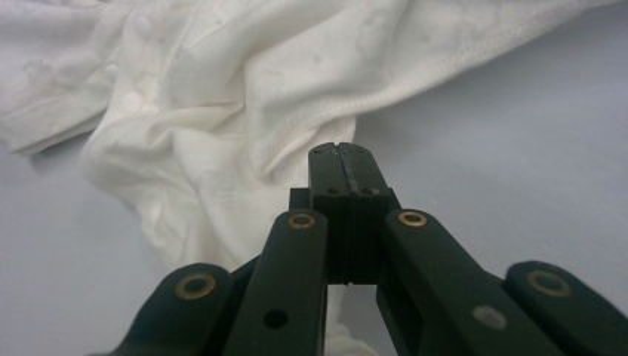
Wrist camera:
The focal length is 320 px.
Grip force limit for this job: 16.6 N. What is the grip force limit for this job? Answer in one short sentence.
The grip force limit is 16.6 N.

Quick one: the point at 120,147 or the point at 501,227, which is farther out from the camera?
the point at 120,147

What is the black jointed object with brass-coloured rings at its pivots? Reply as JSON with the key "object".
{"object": "robot gripper"}

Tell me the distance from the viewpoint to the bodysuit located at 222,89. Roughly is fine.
6 inches

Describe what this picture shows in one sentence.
A dark gripper with its jaws together is held over a crumpled white cloth item lying on a plain pale surface.

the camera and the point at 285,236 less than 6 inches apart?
yep

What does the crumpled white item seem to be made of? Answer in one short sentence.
It seems to be made of soft, thin fabric.

